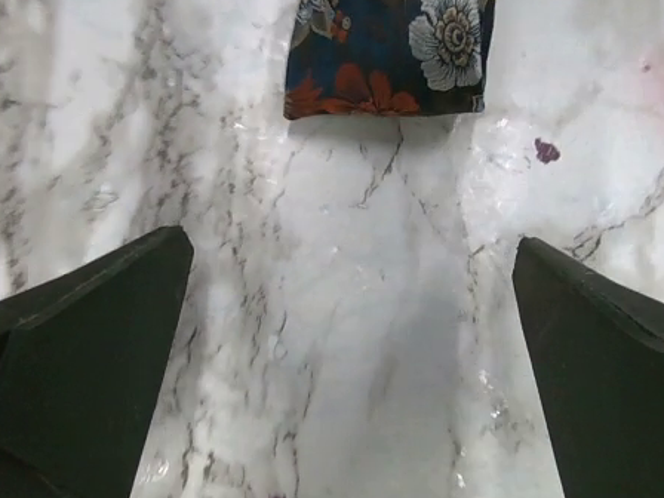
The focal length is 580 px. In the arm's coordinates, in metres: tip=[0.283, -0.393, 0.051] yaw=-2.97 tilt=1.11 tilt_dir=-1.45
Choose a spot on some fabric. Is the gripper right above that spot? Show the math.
Fabric: pixel (392, 39)
Spot straight below the gripper: (334, 264)
Offset right in the picture ≈ 0.013 m
Offset up in the picture ≈ 0.054 m
Picture right, in the arm's axes = (cos(yaw), sin(yaw)) = (cos(-2.97), sin(-2.97)) = (-0.985, -0.171)
Picture up, in the arm's axes = (-sin(yaw), cos(yaw)) = (0.171, -0.985)
Move = offset right * picture right + offset up * picture up = 0.013 * (-0.985, -0.171) + 0.054 * (0.171, -0.985) = (-0.004, -0.055) m
Goal = tip + move = (0.283, -0.393) + (-0.004, -0.055) = (0.279, -0.448) m
Length of the move = sqrt((-0.004)^2 + (-0.055)^2) = 0.055 m
Lined up (within 0.02 m)? 0.055 >= 0.02, so no
